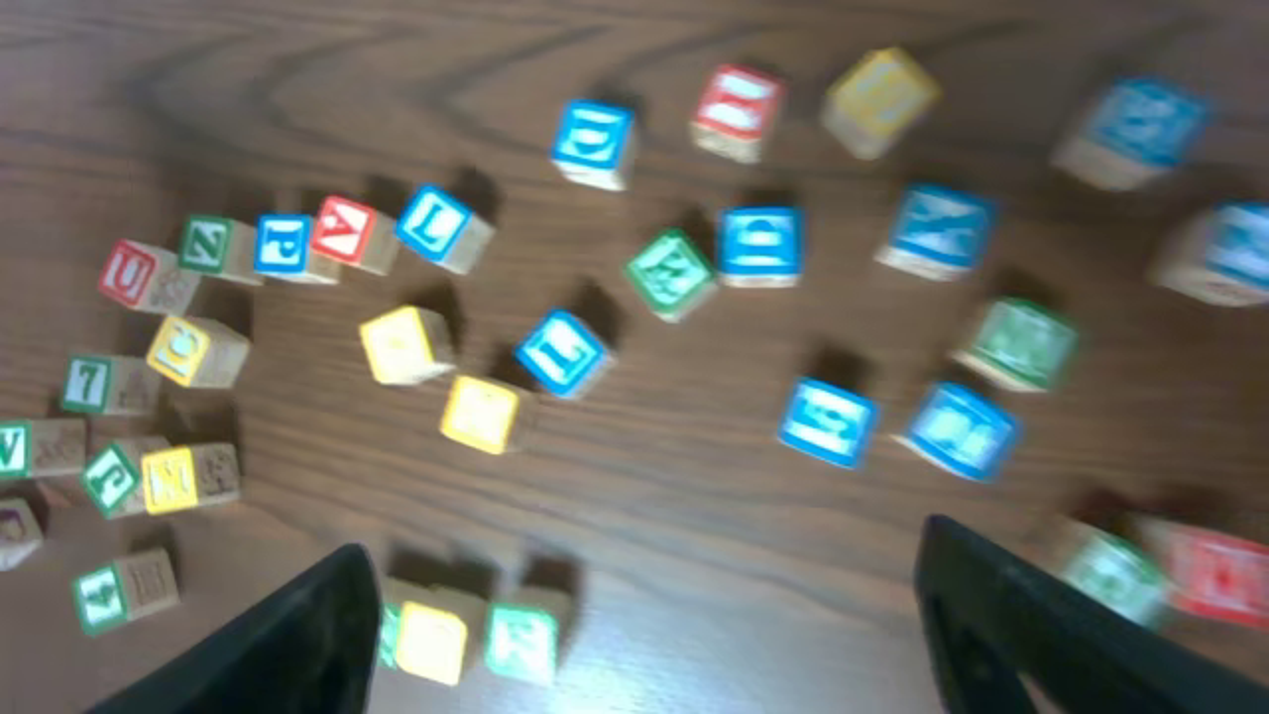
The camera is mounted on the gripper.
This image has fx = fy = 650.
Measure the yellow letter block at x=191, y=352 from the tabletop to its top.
31 millimeters
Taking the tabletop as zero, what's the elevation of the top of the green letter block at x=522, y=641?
31 millimeters
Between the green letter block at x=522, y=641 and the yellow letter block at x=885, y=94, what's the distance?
291 millimeters
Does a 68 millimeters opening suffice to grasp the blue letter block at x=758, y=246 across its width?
yep
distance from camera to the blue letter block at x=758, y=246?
284 millimeters
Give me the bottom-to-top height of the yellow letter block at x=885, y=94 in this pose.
31 millimeters
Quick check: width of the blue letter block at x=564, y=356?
37 millimeters
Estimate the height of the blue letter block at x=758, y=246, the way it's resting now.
31 millimeters
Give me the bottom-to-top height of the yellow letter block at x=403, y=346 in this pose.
31 millimeters
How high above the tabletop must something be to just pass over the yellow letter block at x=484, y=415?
31 millimeters
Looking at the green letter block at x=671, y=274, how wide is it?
31 millimeters
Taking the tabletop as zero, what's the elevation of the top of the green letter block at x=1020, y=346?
31 millimeters
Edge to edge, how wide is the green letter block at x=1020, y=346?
35 millimeters
